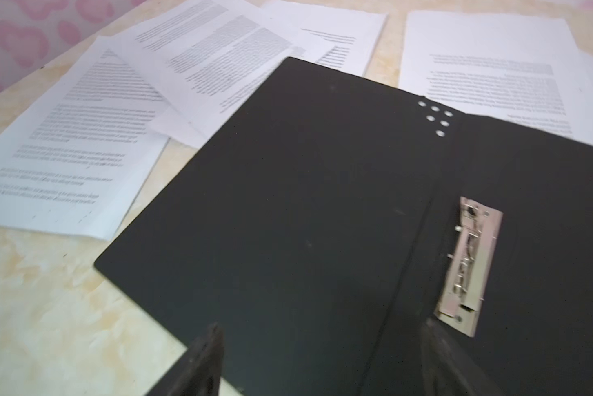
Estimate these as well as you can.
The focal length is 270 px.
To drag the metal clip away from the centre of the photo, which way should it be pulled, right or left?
right
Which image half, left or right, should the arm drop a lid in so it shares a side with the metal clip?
right
